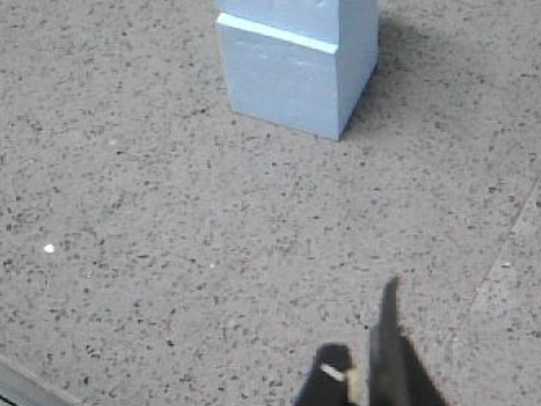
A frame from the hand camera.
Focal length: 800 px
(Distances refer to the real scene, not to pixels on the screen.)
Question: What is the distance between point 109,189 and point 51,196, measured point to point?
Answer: 1.1 inches

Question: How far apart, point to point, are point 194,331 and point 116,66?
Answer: 6.5 inches

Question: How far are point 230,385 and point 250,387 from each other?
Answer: 0.3 inches

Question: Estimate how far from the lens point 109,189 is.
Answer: 15.3 inches

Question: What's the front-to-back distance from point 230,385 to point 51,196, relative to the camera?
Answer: 2.5 inches

